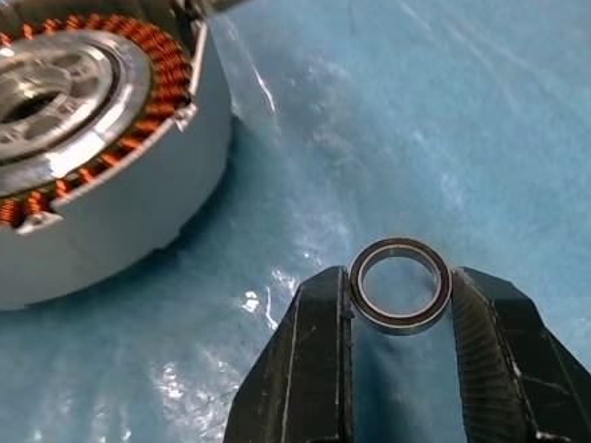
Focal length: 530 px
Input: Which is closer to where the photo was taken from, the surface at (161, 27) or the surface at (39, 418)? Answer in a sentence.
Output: Out of the surface at (161, 27) and the surface at (39, 418), closest to the camera is the surface at (39, 418).
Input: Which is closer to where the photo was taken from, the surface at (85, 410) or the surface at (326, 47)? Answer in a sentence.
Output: Out of the surface at (85, 410) and the surface at (326, 47), closest to the camera is the surface at (85, 410).
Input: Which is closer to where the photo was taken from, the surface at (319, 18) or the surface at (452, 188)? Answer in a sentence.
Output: Out of the surface at (319, 18) and the surface at (452, 188), closest to the camera is the surface at (452, 188).
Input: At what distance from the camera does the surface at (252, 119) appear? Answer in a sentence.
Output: The distance from the camera to the surface at (252, 119) is 15.9 cm.
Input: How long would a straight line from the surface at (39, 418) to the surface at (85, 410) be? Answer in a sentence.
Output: In the real scene, the surface at (39, 418) and the surface at (85, 410) are separated by 1.0 cm, point to point.
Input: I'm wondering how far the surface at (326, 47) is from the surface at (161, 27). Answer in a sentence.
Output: The vector from the surface at (161, 27) to the surface at (326, 47) has a length of 5.3 cm.
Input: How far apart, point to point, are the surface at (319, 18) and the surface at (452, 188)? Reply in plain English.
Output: Straight-line distance, the surface at (319, 18) to the surface at (452, 188): 8.9 cm.
